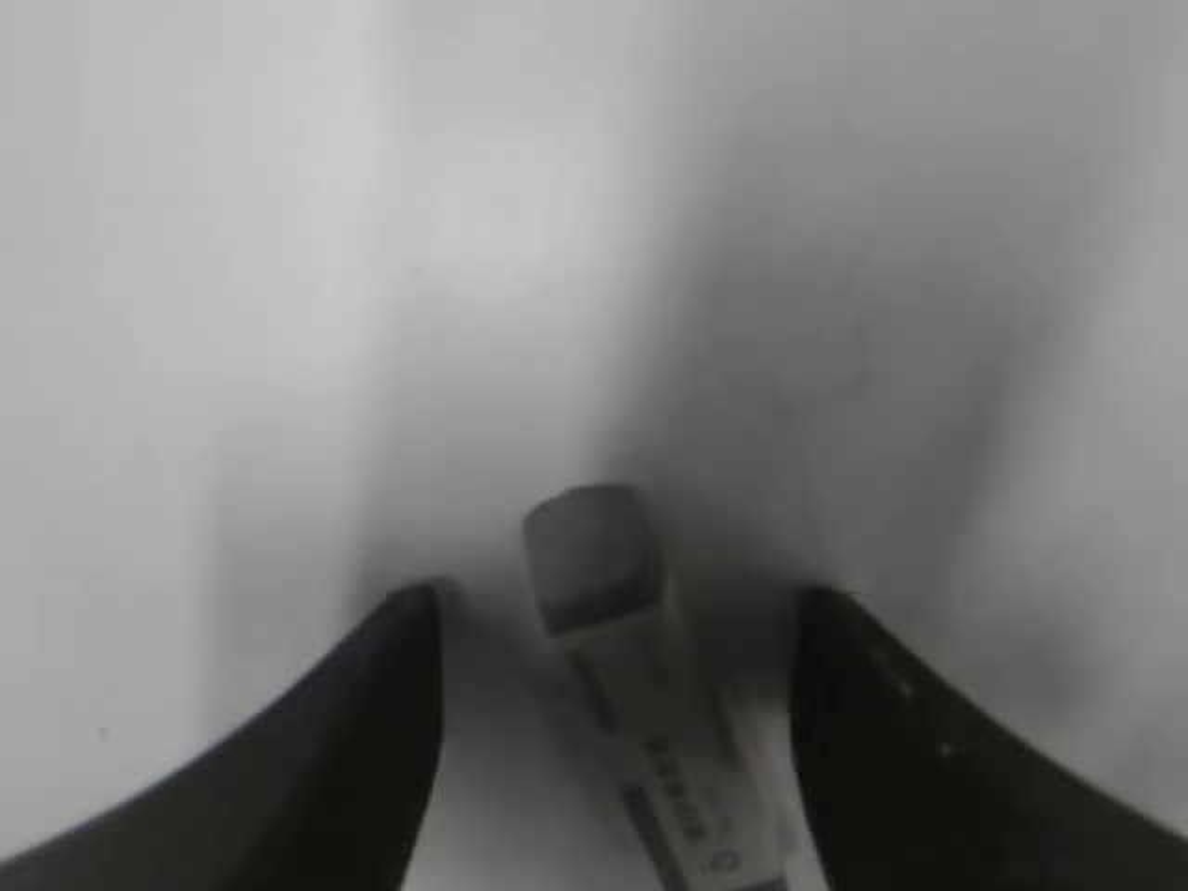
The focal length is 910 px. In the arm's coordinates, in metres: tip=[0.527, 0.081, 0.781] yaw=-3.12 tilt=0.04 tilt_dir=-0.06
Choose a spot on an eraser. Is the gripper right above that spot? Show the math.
Eraser: at (622, 650)
Where the gripper would land: (615, 683)
Error right in the image ~ 0.001 m
Error up in the image ~ 0.005 m
Image right, in the arm's axes = (cos(yaw), sin(yaw)) = (cos(-3.12), sin(-3.12)) = (-1.000, -0.022)
Image up, in the arm's axes = (-sin(yaw), cos(yaw)) = (0.022, -1.000)
Move = error right * image right + error up * image up = 0.001 * (-1.000, -0.022) + 0.005 * (0.022, -1.000) = (-0.001, -0.005) m
New position = tip + move = (0.527, 0.081) + (-0.001, -0.005) = (0.526, 0.076) m
Length of the move = sqrt((-0.001)**2 + (-0.005)**2) = 0.005 m
Lined up (within 0.02 m)? 0.005 < 0.02, so yes
